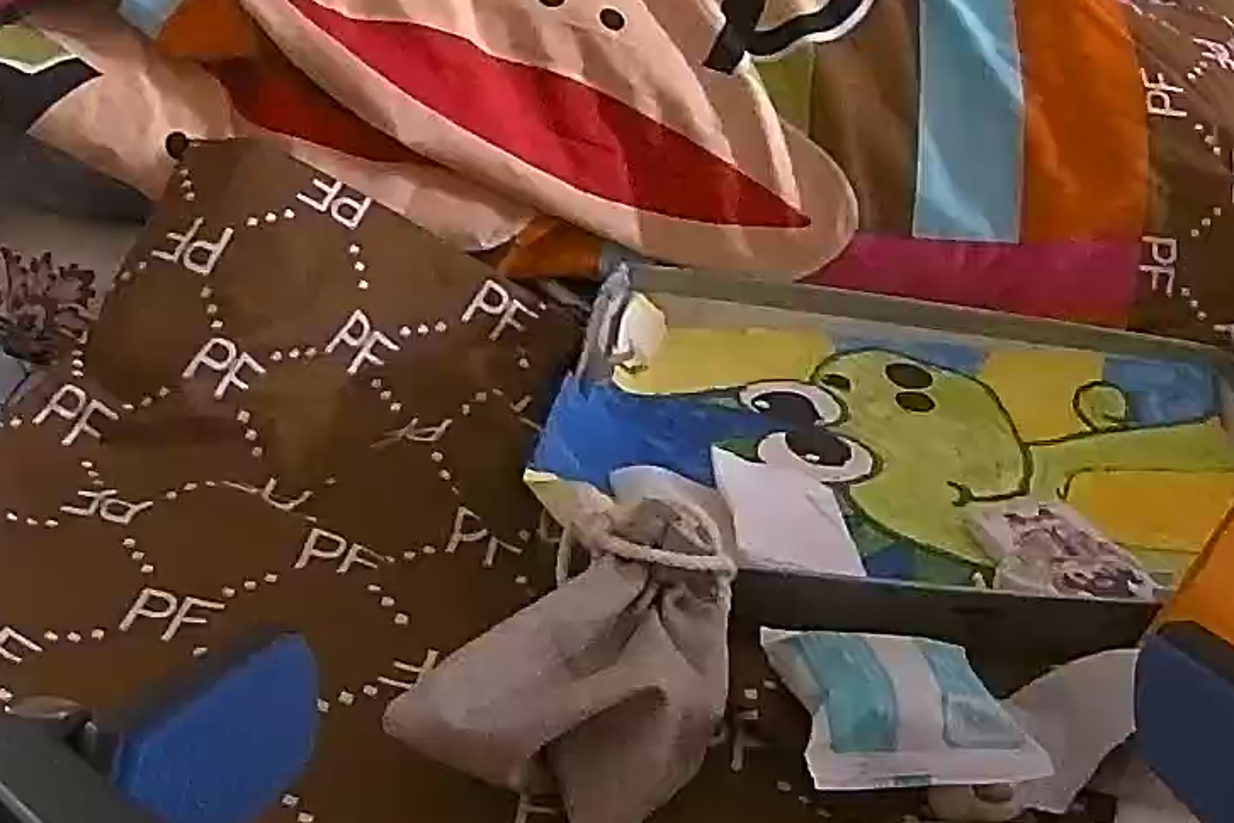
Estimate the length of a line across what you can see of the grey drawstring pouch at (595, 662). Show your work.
Actual span ~ 7.1 cm
Opposite edges: (537, 602), (699, 767)
Span in pixels = sqrt((699 - 537)**2 + (767 - 602)**2) = 231 px
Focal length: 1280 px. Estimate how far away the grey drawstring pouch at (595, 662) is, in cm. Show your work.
Depth = focal length * actual span / span in pixels = 1280 * 7.1 / 231 = 39.3 cm
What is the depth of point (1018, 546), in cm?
52.3
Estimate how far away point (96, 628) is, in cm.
38.7
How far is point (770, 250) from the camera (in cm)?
67.8
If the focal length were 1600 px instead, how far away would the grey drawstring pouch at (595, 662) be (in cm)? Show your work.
Depth = focal length * actual span / span in pixels = 1600 * 7.1 / 231 = 49.2 cm
